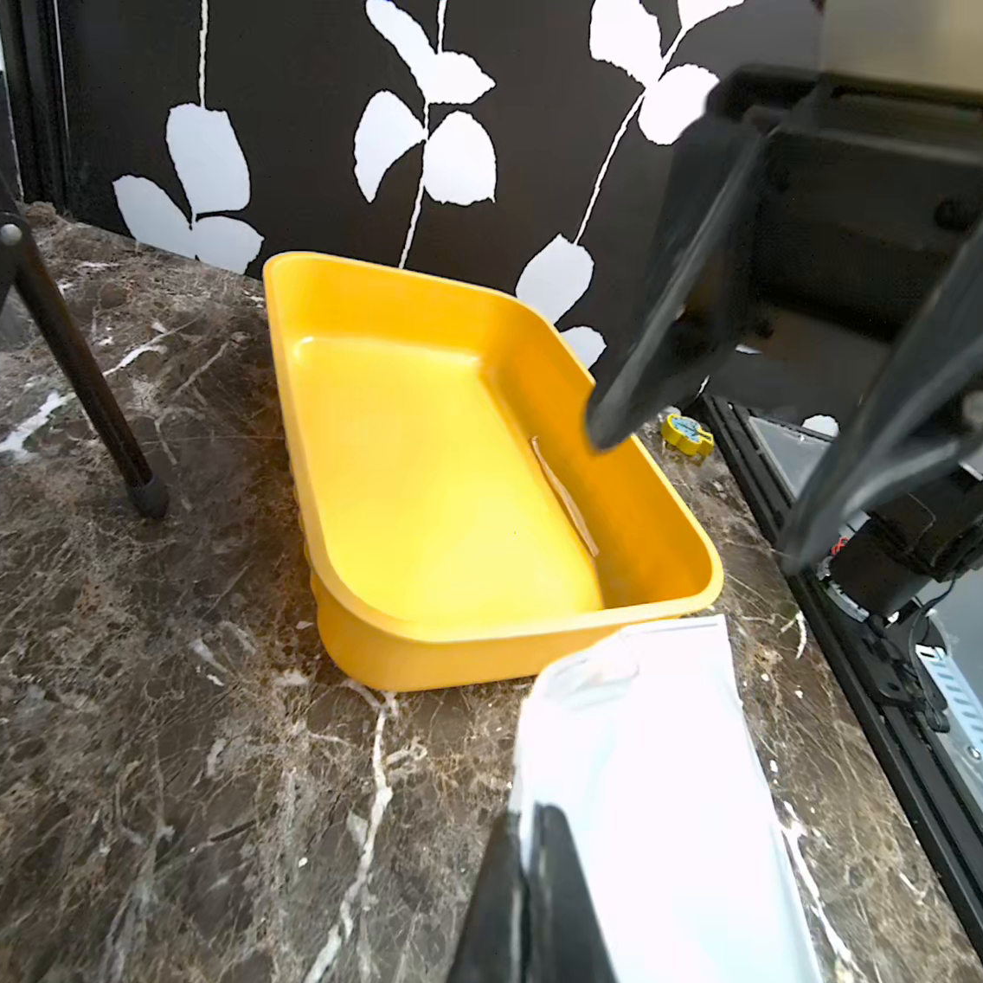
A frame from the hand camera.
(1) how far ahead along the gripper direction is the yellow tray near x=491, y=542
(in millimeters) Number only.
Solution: 292
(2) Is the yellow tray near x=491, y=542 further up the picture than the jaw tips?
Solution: yes
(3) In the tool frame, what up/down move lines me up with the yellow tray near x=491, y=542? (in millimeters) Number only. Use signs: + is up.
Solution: -120
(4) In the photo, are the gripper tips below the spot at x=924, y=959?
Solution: no
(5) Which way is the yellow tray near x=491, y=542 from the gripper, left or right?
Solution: left
